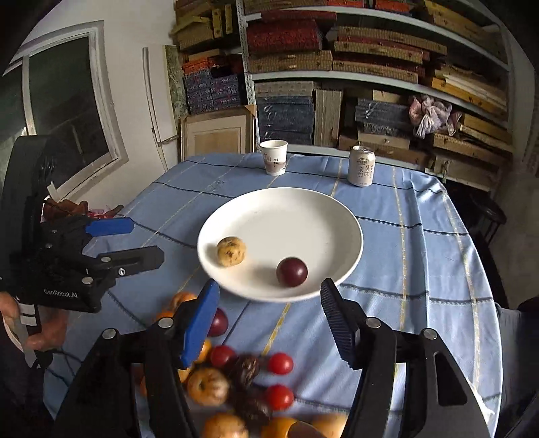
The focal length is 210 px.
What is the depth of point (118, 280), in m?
0.298
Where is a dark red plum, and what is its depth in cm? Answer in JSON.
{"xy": [291, 271], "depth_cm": 24.6}
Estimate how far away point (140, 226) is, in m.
0.413
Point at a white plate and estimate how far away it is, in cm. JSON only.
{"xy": [290, 216], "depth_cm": 38.7}
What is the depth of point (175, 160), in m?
1.531
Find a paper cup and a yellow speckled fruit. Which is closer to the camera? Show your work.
Paper cup: at (274, 157), depth ≈ 50.6 cm
Yellow speckled fruit: at (231, 251), depth ≈ 27.4 cm
Comparison: 27.4 < 50.6
Answer: yellow speckled fruit
